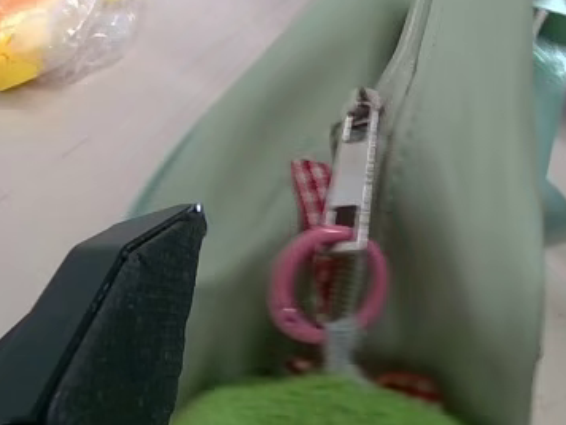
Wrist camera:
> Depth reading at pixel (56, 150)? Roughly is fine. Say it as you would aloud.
thirty-six centimetres
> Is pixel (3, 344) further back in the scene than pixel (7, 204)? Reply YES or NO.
NO
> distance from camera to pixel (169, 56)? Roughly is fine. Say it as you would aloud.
forty-four centimetres
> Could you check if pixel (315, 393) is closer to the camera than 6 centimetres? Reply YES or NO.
NO
